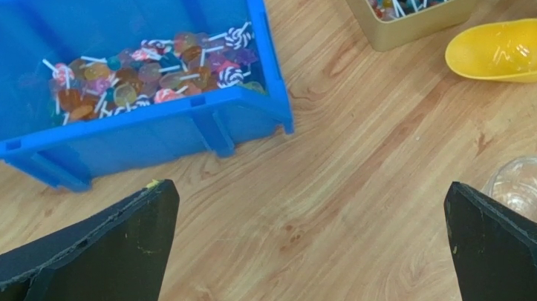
sideways offset the gold tin at (400, 31) vs gripper
Don't use digits.
Right: eighty-three millimetres.

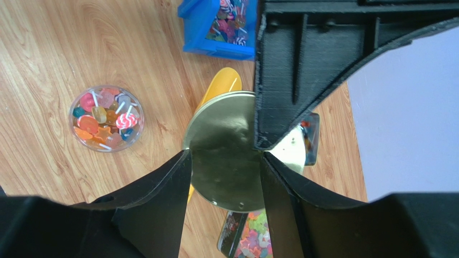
sideways offset the blue bin at (216, 49) vs gripper
Don't use digits.
Left: sixteen millimetres.

